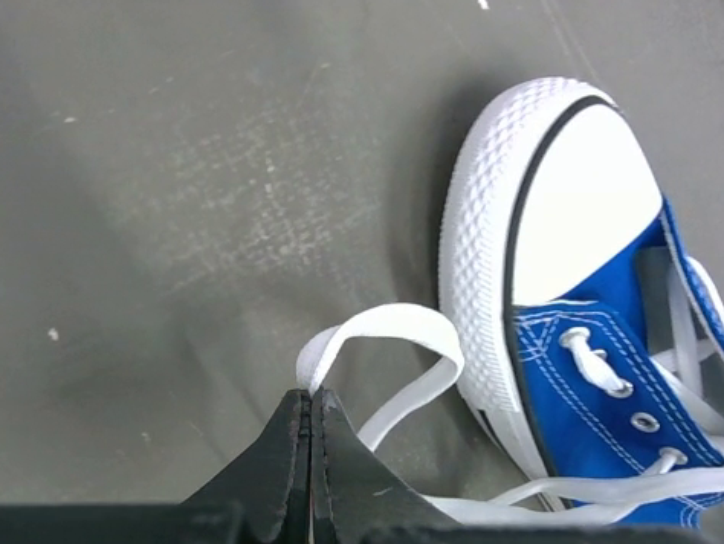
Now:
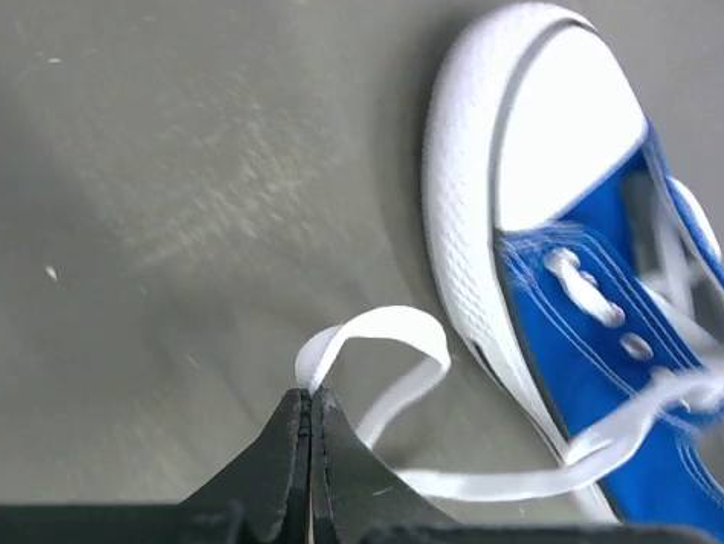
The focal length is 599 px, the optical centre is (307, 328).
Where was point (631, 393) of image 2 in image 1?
[639, 469]
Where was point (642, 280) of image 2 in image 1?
[653, 356]
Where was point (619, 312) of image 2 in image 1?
[628, 387]
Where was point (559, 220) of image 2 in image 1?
[574, 297]
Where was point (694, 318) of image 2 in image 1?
[704, 398]
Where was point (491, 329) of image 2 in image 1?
[499, 401]
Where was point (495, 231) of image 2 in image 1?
[510, 307]
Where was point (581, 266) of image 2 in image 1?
[593, 342]
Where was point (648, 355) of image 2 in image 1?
[655, 429]
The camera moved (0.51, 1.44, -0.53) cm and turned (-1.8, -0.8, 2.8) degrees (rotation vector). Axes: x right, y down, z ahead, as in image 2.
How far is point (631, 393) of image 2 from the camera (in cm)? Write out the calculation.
Same point in image 1: (639, 469)
Lens distortion: small
Corrected for the turn = (639, 469) rotated by (1.8, 0.8, -2.8) degrees = (654, 434)
Disparity in y = 434 - 393 = 41 px
Pixels from centre = 434 - 328 = 106 px
Depth = (focal length · move down - pixels from centre · move ahead) / disparity = (599 · 1.44 - 106 · (-0.53)) / 41 = (862.56 - (-56.18)) / 41 = 918.74 / 41 = 22.4 cm
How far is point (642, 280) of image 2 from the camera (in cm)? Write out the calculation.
Same point in image 1: (653, 356)
Lens distortion: small
Corrected for the turn = (653, 356) rotated by (1.8, 0.8, -2.8) degrees = (665, 320)
Disparity in y = 320 - 280 = 40 px
Pixels from centre = 320 - 328 = -8 px
Depth = (focal length · move down - pixels from centre · move ahead) / disparity = (599 · 1.44 - (-8) · (-0.53)) / 40 = (862.56 - 4.24) / 40 = 858.32 / 40 = 21.5 cm
